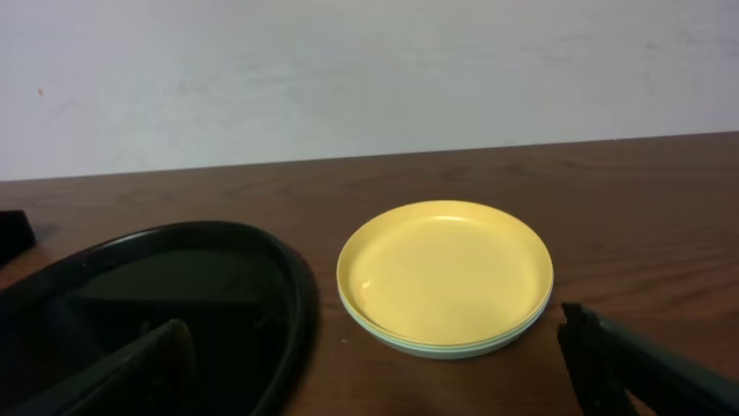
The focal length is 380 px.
Q: Determine whether the yellow plate is narrower than 10 in. Answer yes or no.
A: Yes
Q: Tell me how far into the scene the yellow plate sits, measured from the camera. Roughly is fine.
A: Roughly 14 in from the viewpoint.
